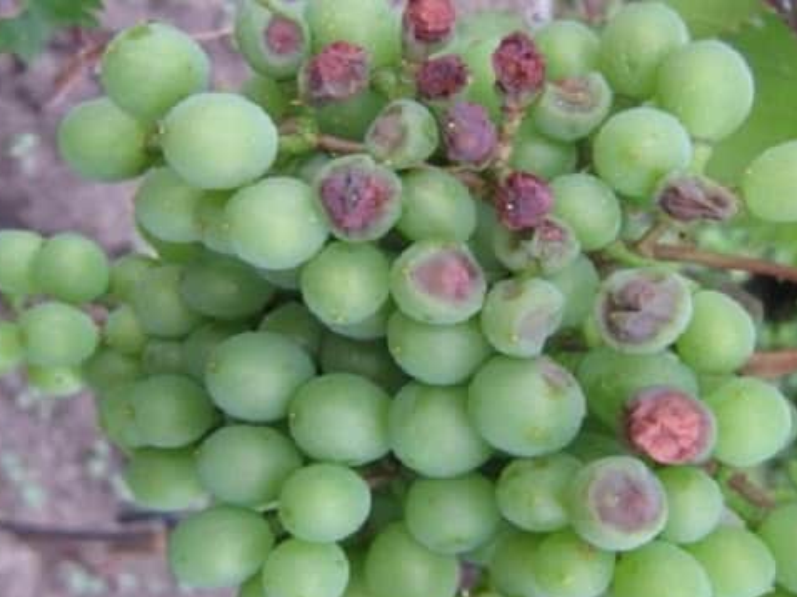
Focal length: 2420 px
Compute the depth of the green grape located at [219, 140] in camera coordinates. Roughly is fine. 14 inches
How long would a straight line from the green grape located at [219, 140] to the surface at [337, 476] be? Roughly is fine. 2 inches
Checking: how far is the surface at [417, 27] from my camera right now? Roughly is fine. 14 inches
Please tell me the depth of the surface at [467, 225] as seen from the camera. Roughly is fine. 14 inches
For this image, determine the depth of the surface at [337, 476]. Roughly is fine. 14 inches
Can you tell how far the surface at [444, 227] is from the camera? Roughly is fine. 14 inches
